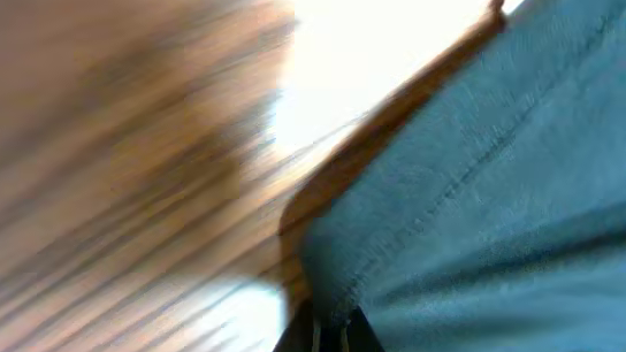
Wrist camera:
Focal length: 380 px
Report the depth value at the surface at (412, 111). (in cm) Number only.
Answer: 8.6
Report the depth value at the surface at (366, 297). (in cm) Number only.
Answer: 9.6
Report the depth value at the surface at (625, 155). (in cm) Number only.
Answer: 10.2
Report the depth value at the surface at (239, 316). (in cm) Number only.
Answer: 10.0
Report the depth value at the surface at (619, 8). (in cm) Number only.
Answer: 8.3
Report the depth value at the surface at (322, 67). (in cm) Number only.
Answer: 7.8
